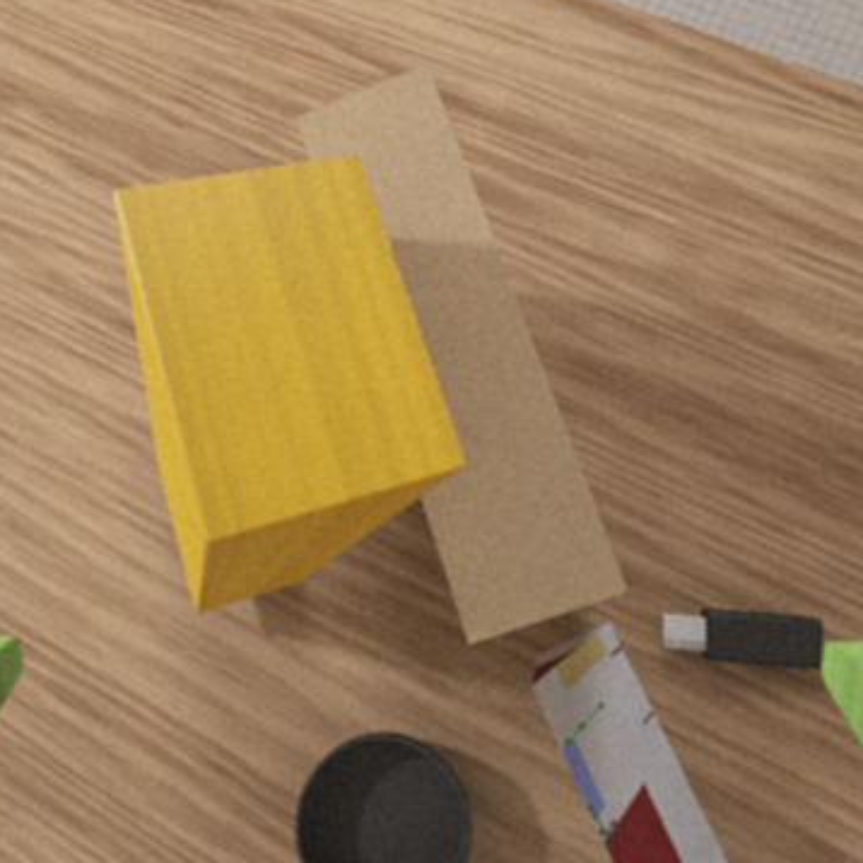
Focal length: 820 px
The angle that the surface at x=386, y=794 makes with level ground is 0°.
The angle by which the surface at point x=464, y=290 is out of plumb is 90°.
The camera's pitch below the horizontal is 79°.
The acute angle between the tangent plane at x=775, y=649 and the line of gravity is 88°.
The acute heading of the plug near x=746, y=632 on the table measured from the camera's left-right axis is 3°.
